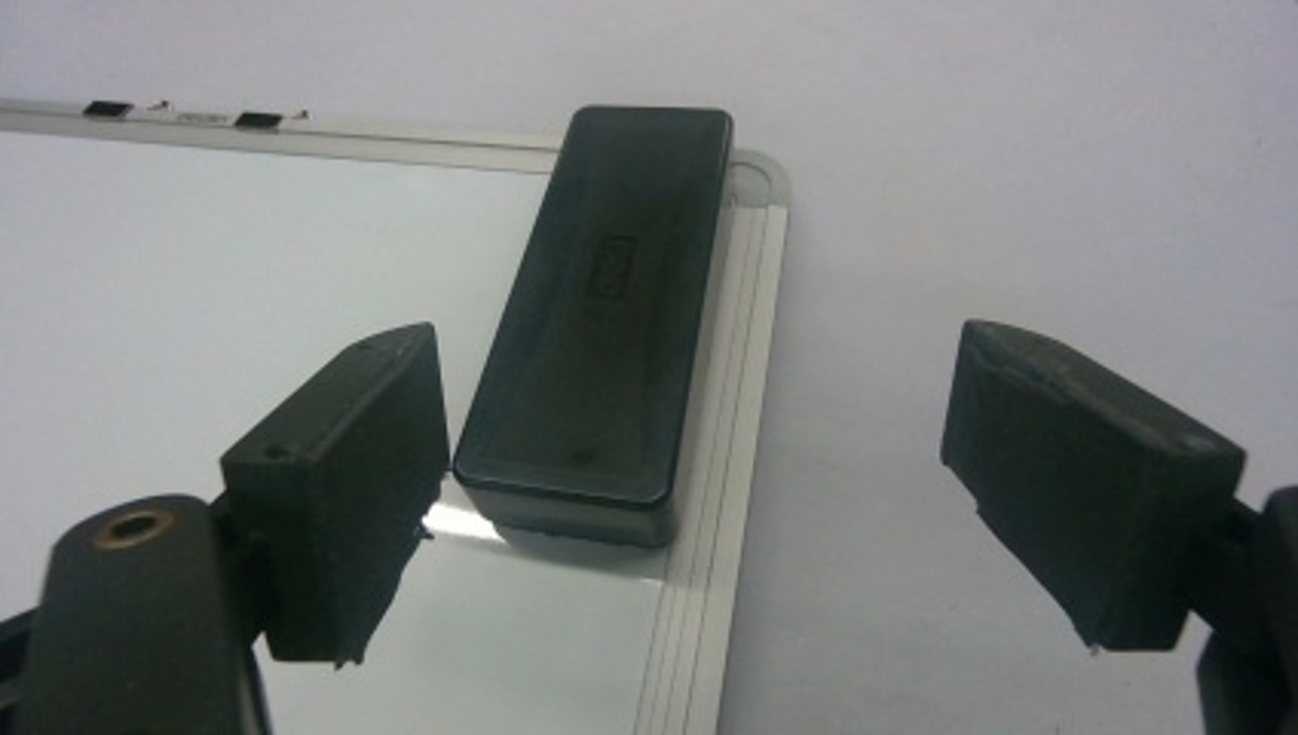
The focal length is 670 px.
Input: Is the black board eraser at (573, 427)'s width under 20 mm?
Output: No
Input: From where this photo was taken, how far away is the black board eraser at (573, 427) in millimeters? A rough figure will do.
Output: I'd say 151 mm.
